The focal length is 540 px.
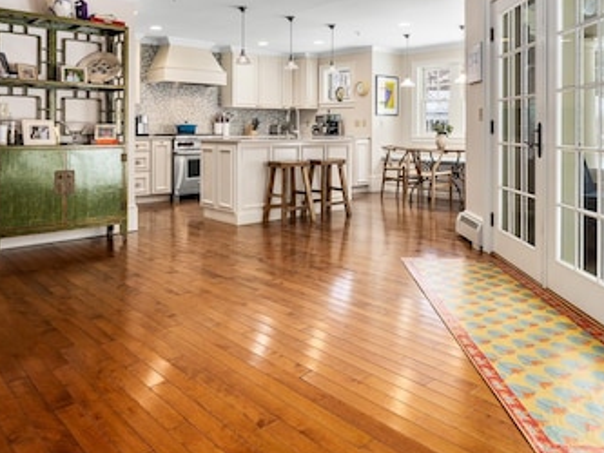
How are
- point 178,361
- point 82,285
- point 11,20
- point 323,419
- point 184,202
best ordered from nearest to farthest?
1. point 323,419
2. point 178,361
3. point 82,285
4. point 11,20
5. point 184,202

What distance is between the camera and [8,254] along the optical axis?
4352 millimetres

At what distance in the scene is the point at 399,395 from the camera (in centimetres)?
208

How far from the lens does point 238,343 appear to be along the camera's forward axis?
8.32 feet

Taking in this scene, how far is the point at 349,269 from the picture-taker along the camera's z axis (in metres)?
3.92

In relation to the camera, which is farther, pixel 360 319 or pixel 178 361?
pixel 360 319

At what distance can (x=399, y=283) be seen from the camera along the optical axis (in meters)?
3.57

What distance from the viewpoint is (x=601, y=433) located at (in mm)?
1864

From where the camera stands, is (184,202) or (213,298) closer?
(213,298)

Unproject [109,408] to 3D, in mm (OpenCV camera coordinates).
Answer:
(-676, 628, 1929)

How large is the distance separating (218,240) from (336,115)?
5041 mm

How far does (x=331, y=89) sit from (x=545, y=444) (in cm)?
793

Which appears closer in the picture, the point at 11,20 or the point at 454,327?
the point at 454,327

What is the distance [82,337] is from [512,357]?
6.37 ft

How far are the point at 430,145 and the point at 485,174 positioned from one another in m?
4.49

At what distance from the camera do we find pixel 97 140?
4681 millimetres

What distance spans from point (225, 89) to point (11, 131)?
16.2 ft

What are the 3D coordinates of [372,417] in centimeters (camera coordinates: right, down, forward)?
(23, 63, 192)

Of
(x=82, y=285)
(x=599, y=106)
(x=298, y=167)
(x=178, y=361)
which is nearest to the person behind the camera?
(x=178, y=361)

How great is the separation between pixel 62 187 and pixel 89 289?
4.59 ft

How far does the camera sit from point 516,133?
3818 millimetres

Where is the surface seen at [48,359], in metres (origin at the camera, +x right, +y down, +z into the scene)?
(-1.09, 0.56, 2.32)

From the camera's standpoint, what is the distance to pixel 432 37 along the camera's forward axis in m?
7.86
